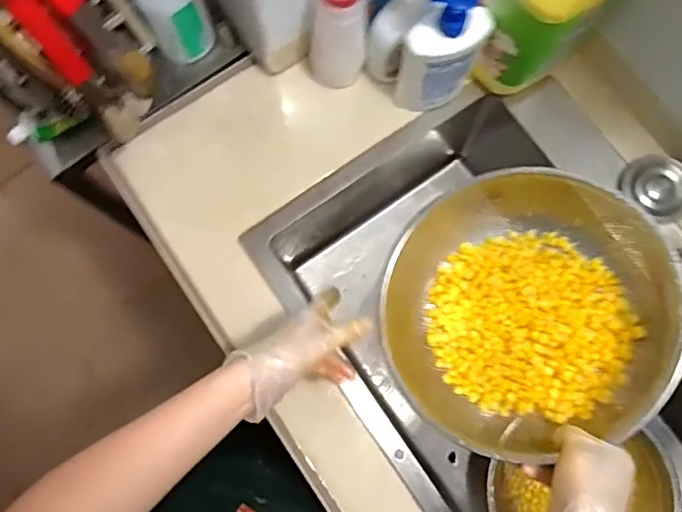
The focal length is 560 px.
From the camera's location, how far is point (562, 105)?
0.713m

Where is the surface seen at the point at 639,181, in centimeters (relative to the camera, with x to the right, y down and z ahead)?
(36.0, -9.0, 68.4)

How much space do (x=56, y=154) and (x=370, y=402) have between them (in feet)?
1.596

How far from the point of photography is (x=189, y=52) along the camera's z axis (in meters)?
0.684

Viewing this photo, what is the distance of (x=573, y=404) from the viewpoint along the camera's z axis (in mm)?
564

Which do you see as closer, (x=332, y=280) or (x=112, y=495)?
(x=112, y=495)

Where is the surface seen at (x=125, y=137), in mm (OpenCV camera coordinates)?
(-246, -136, 638)

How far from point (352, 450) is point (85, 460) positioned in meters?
0.316

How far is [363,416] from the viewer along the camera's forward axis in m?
0.655

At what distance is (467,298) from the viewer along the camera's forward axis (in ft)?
2.064

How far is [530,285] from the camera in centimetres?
60.1

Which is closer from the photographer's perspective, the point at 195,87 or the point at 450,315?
the point at 450,315

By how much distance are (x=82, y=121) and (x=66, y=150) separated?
0.042 meters

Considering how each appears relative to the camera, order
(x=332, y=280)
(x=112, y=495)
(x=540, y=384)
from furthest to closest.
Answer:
(x=332, y=280) → (x=540, y=384) → (x=112, y=495)

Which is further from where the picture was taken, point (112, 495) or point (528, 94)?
point (528, 94)

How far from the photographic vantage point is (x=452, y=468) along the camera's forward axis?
833 millimetres

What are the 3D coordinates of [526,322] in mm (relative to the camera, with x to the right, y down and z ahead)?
(194, 69, 593)

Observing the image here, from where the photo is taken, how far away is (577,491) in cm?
43.8

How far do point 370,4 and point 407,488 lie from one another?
0.545 m

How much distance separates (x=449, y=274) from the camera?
641 mm

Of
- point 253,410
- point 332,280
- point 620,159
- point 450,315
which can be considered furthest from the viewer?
point 332,280

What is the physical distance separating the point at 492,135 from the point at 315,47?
341 mm

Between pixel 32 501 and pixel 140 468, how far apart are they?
0.244 feet
